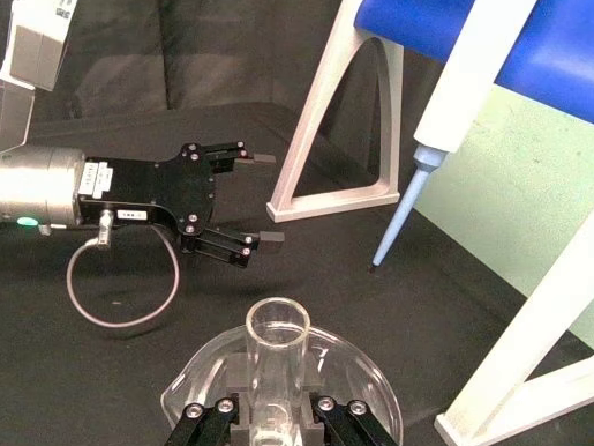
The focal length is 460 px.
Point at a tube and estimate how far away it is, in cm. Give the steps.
Pixel: (277, 321)
Edge pixels: (248, 378), (303, 378)
Span in the image = 303 - 248 = 55 px
Actual span ~ 1.7 cm
Depth = focal length * actual span / span in the image = 460 * 1.7 / 55 = 14.2 cm
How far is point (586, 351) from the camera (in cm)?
37.5
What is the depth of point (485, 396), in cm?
27.6
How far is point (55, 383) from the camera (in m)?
0.325
